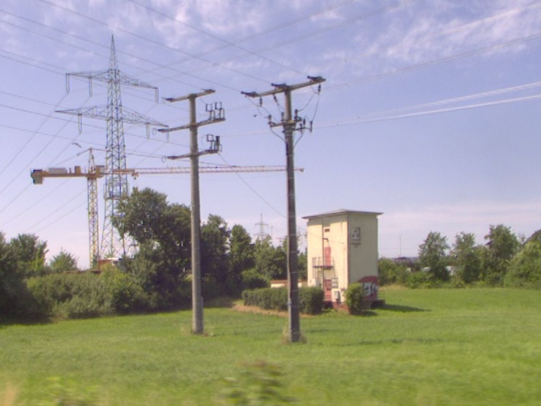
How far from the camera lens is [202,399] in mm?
16974

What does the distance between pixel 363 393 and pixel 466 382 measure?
377 centimetres

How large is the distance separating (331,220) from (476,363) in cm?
5090

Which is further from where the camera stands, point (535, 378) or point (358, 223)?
point (358, 223)

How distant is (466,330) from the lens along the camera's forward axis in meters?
45.4

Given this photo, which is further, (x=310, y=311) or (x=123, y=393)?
(x=310, y=311)

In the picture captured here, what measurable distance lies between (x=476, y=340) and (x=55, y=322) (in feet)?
133

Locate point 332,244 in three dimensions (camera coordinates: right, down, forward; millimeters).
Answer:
(6728, 4453, 75170)

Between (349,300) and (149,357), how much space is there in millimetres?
43951

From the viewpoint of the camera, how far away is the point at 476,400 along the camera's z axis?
1748 centimetres

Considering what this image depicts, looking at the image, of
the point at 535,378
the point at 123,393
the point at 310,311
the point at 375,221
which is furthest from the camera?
the point at 375,221

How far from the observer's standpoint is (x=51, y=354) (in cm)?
2940

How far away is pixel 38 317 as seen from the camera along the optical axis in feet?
214

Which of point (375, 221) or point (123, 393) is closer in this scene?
point (123, 393)

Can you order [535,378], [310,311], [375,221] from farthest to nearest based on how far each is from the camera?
[375,221]
[310,311]
[535,378]

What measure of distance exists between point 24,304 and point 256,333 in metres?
28.6

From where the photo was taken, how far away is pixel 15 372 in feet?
74.2

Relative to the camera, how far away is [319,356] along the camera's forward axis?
28750 millimetres

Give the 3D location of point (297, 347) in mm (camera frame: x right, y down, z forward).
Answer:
(1382, 6929, 33350)

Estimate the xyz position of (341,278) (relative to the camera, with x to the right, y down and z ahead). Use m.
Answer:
(7.58, 7.97, 73.78)

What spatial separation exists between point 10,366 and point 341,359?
12.8m

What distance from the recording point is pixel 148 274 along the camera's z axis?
77.9 m

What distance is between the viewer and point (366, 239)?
246ft
